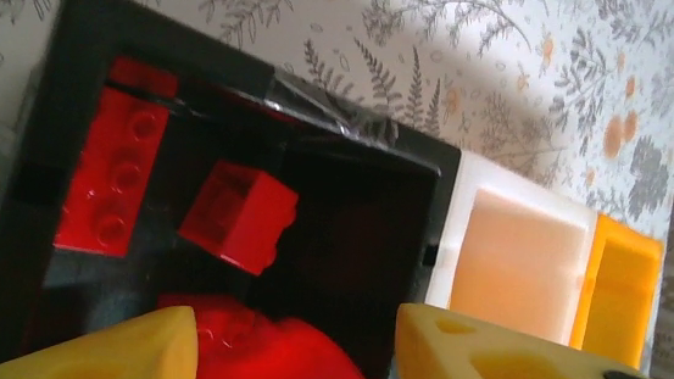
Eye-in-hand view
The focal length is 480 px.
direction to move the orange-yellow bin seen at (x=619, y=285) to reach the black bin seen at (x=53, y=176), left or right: left
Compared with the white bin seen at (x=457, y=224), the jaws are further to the left in the image.
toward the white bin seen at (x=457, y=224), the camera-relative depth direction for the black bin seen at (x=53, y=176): farther
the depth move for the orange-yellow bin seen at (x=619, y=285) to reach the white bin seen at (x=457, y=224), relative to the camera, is closer
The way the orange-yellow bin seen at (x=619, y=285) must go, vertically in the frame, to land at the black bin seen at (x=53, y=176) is up.
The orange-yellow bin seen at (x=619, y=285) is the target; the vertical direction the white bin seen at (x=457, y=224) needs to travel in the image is down.
